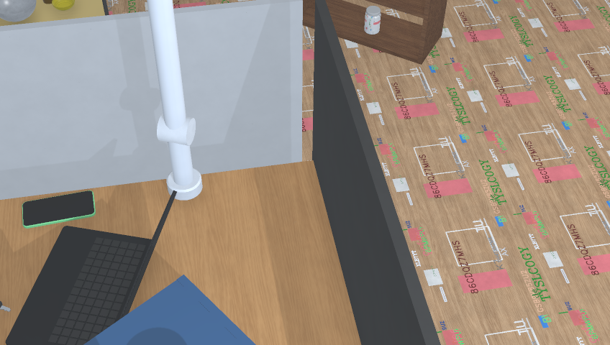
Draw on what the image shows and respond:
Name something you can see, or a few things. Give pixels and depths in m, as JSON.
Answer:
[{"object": "laptop", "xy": [84, 286], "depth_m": 1.709}]

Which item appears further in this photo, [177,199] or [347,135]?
[177,199]

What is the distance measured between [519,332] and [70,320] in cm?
134.7

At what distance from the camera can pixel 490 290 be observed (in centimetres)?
252.8

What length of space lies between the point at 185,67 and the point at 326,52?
541 mm

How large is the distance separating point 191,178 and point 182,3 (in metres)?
1.819

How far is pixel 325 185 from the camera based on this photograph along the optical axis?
6.012ft

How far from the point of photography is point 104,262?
1750 millimetres

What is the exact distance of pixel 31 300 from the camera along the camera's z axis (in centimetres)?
168.5

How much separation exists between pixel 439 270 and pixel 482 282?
0.135 metres

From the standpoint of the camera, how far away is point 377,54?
3.294 m

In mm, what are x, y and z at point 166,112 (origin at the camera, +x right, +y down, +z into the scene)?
(-284, -123, 1714)

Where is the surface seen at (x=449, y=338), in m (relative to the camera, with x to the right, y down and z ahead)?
(0.419, 0.479, 2.414)

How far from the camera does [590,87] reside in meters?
3.167

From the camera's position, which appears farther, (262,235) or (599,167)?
(599,167)

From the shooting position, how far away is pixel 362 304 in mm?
1567

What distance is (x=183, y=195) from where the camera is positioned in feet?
6.130

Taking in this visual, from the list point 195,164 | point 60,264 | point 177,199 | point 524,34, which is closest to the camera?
point 60,264
